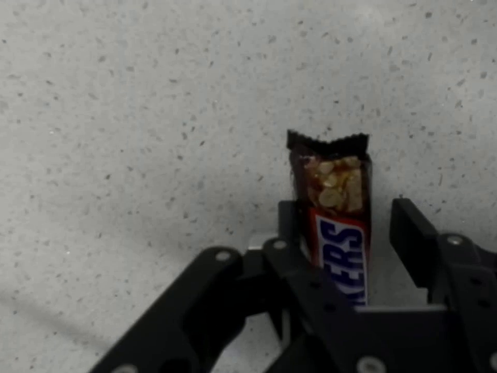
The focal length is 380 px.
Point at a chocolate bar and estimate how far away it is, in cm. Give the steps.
Position in the image: (332, 165)
Edge pixels: (300, 217), (370, 217)
Size in the image = 370 - 300 = 70 px
Physical size: about 2.9 cm
Depth = focal length * physical size / size in the image = 380 * 2.9 / 70 = 15.7 cm
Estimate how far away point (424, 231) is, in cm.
13.1
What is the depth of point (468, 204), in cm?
17.3
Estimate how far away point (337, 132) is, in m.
0.166
